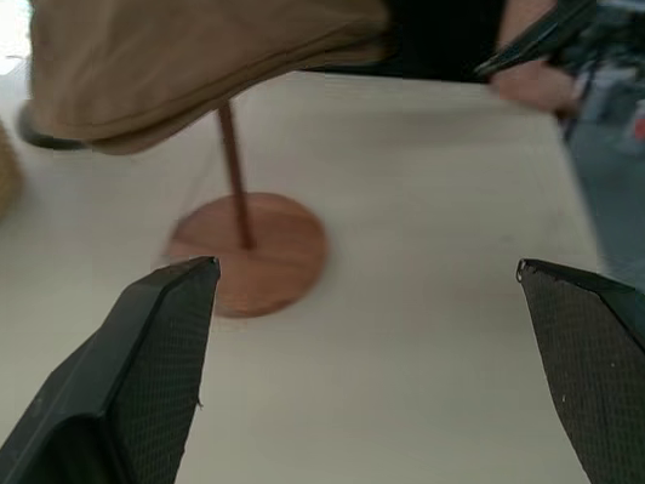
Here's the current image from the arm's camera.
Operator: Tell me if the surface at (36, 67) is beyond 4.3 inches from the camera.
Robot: yes
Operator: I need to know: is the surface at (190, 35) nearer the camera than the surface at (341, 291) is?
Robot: yes
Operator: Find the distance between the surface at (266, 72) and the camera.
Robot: Relative to the camera, the surface at (266, 72) sits at a depth of 9.0 inches.
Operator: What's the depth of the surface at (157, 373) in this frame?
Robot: The z-distance from the camera to the surface at (157, 373) is 2.8 inches.
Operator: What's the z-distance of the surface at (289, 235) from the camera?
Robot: In this image, the depth of the surface at (289, 235) is roughly 16.2 inches.
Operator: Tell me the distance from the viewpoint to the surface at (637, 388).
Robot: The camera sees the surface at (637, 388) at a depth of 2.6 inches.
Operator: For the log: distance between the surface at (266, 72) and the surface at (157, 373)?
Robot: A straight line from the surface at (266, 72) to the surface at (157, 373) would be 7.4 inches long.
